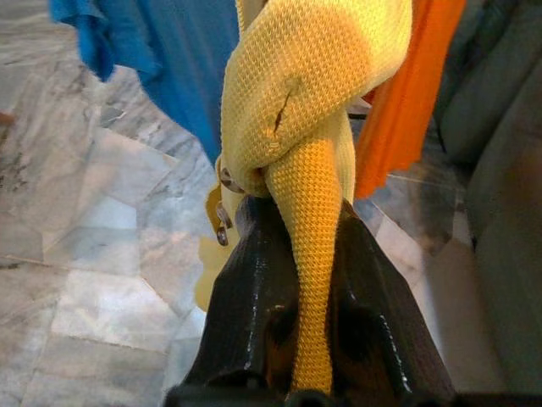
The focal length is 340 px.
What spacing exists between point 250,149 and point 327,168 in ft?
0.051

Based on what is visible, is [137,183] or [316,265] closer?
[316,265]

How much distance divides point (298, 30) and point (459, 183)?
112.6 cm

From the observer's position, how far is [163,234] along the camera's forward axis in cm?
92.5

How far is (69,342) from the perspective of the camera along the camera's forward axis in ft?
2.514

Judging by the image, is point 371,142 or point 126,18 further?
point 371,142

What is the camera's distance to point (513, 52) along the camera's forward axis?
2.570 ft

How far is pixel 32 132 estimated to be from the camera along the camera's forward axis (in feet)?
3.841

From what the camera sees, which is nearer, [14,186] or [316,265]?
[316,265]

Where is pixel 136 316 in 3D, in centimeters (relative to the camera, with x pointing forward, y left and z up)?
(79.7, 31.6, -27.8)

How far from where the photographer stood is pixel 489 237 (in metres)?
0.752

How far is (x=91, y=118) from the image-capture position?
1.214 meters

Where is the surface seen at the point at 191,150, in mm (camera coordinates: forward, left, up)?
(1112, 260, 153)

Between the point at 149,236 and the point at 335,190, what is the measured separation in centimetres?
92.4

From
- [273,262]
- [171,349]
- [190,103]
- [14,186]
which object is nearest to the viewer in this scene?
[273,262]

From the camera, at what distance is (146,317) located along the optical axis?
796 mm

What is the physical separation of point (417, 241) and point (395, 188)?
7.10 inches

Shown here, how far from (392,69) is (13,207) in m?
1.190

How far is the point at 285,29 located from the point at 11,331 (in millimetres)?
999

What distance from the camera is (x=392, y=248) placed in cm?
90.4

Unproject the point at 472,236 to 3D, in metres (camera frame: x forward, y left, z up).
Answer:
(0.908, -0.533, -0.105)

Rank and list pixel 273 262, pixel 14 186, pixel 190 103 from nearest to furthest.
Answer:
pixel 273 262 → pixel 190 103 → pixel 14 186

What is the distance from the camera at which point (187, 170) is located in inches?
41.68
